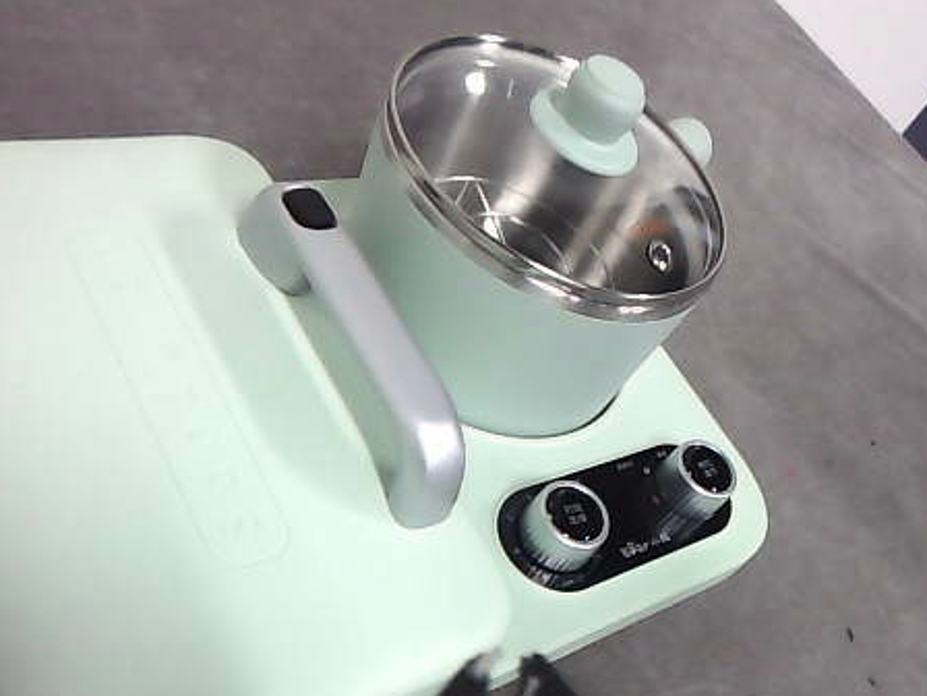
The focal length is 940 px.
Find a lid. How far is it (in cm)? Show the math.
Pixel: (539, 158)
Edge pixels: (389, 94), (723, 243)
Apparent size = √((723 − 389)² + (243 − 94)²) = 366 px
True size ≈ 15.4 cm
Depth = focal length × true size / apparent size = 940 × 15.4 / 366 = 39.6 cm
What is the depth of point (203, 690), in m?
0.267
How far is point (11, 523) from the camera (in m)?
0.272
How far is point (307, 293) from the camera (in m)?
0.364
